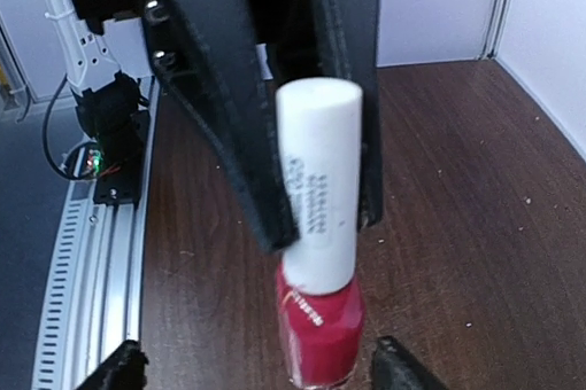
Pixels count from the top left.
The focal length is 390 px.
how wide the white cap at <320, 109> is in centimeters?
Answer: Roughly 1.4 cm.
